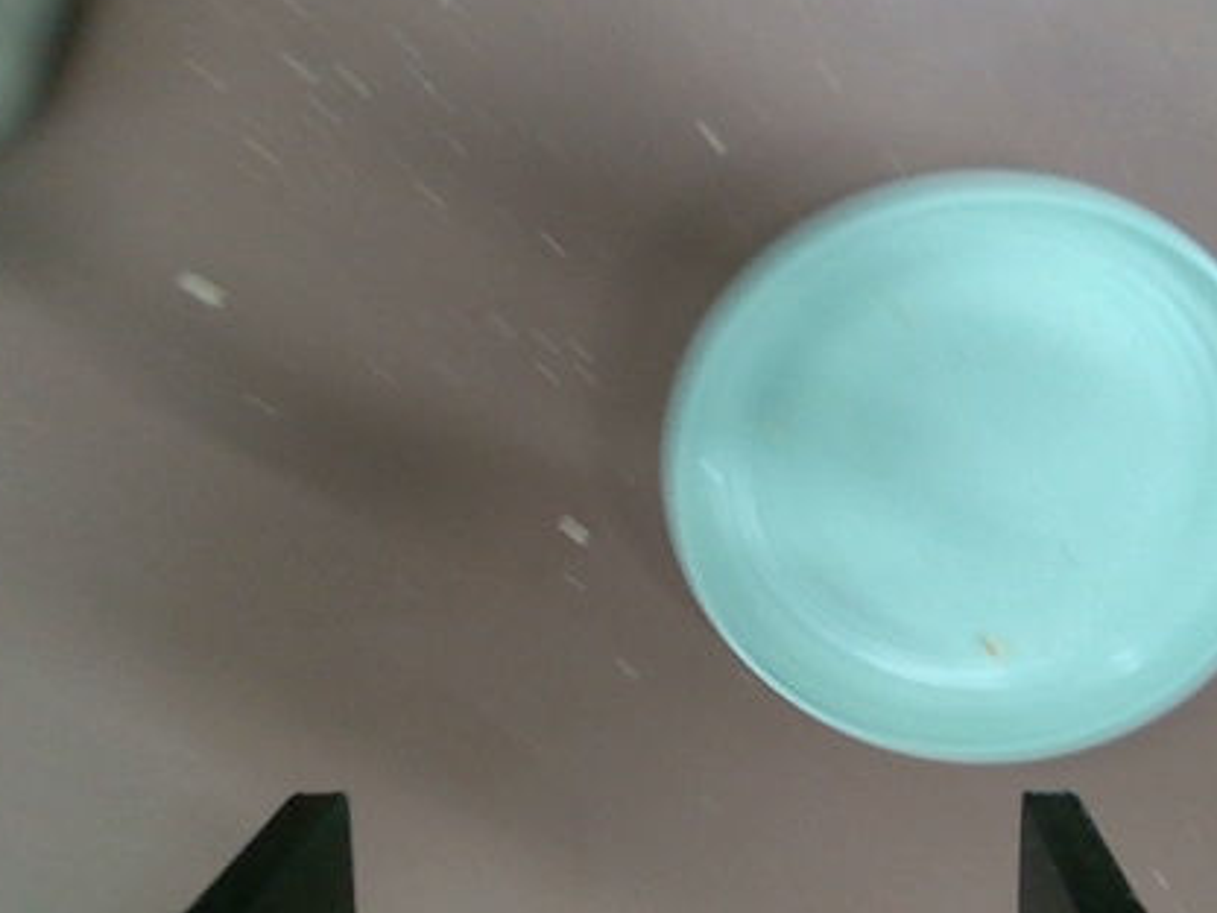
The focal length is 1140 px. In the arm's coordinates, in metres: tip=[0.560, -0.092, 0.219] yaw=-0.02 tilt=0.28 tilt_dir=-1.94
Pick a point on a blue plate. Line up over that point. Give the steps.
Blue plate: at (981, 455)
Going straight down, the gripper lands at: (793, 351)
Offset right in the picture ≈ 0.063 m
Offset up in the picture ≈ -0.036 m
Picture right, in the arm's axes = (cos(yaw), sin(yaw)) = (cos(-0.02), sin(-0.02)) = (1.000, -0.020)
Picture up, in the arm's axes = (-sin(yaw), cos(yaw)) = (0.020, 1.000)
Move = offset right × picture right + offset up × picture up = 0.063 × (1.000, -0.020) + (-0.036) × (0.020, 1.000) = (0.062, -0.037) m
New position = tip + move = (0.560, -0.092) + (0.062, -0.037) = (0.622, -0.129) m
Length of the move = √(0.062² + (-0.037)²) = 0.072 m
Lined up before moving (within 0.02 m)? 0.072 ≥ 0.02, so no
